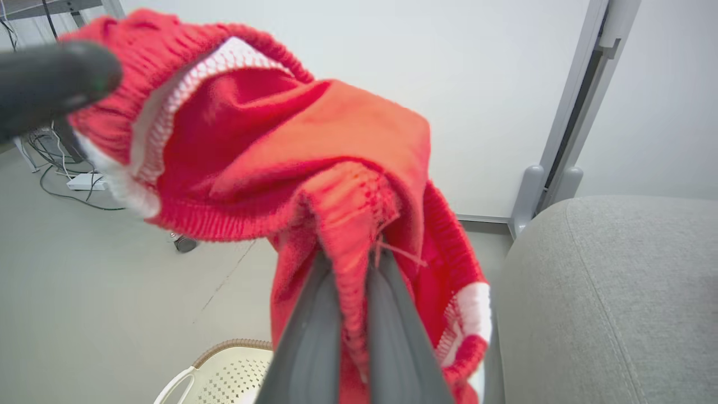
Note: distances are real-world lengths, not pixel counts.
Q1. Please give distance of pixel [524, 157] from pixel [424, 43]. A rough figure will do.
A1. around 0.34 m

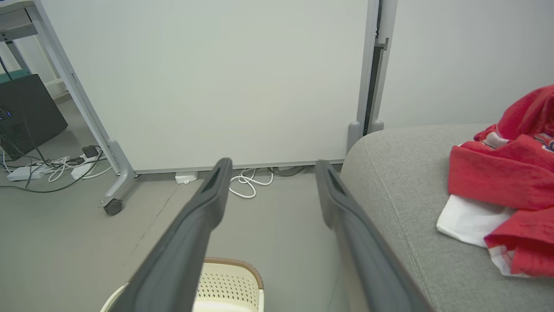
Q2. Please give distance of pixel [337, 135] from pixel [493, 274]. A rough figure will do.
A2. around 0.62 m

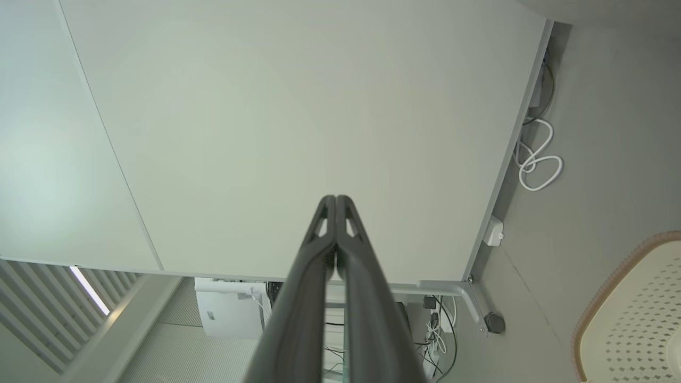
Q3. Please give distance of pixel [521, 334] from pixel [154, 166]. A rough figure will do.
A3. around 1.21 m

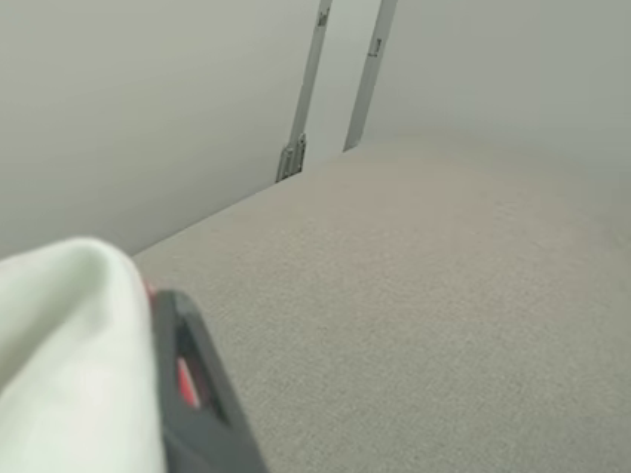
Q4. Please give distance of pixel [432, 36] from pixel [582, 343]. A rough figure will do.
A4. around 0.86 m

